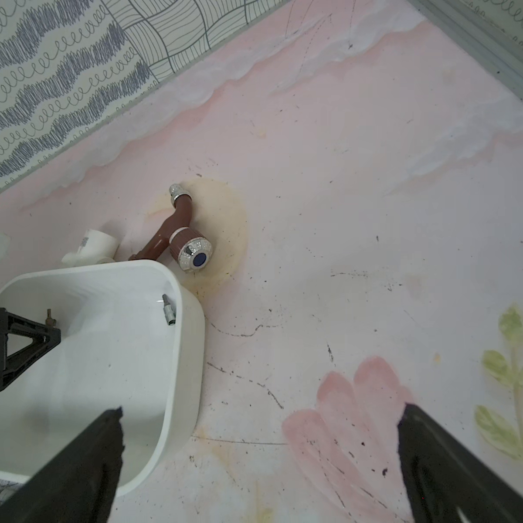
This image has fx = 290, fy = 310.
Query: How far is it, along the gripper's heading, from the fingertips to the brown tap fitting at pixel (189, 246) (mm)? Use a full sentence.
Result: The axial distance from the jaws to the brown tap fitting at pixel (189, 246) is 198 millimeters.
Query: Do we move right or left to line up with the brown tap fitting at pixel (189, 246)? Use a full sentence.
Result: Compared with the jaws, the brown tap fitting at pixel (189, 246) is off to the left.
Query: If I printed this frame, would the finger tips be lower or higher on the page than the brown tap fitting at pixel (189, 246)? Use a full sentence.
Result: The finger tips are lower in the frame.
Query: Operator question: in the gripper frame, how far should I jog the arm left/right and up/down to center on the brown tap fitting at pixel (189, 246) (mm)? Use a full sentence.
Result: To line the gripper up with the brown tap fitting at pixel (189, 246) in its own frame, it should move 68 millimeters left and 33 millimeters down.
